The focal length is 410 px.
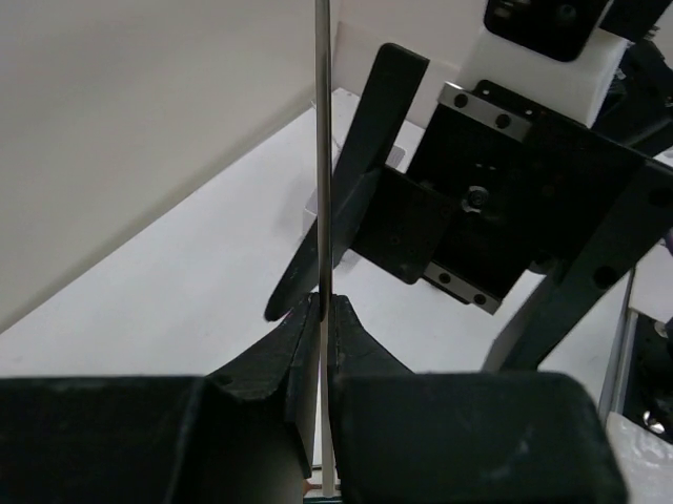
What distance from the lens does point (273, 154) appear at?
77.9 cm

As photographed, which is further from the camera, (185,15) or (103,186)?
(103,186)

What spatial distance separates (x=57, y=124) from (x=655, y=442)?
831 millimetres

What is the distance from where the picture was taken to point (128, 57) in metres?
0.468

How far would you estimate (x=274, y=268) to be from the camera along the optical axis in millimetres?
629

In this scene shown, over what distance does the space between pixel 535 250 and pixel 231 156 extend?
665mm

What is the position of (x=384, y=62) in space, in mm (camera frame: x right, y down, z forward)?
(18, -80, 167)

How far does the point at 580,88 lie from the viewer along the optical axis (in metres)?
0.155

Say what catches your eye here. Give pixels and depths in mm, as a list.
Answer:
- thin chopstick [324,158]: 120 mm

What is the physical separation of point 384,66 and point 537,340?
0.121 meters

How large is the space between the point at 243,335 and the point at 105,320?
0.182 meters

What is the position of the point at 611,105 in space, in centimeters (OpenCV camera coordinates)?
(13.7, -7.7, 20.6)

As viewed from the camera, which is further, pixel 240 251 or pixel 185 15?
pixel 240 251

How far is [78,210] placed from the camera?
52.1cm

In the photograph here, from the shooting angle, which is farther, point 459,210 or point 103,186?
point 103,186

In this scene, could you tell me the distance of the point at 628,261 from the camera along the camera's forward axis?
0.474 feet

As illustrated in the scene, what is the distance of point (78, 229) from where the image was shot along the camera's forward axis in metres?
0.538

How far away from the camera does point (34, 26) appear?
37.1cm
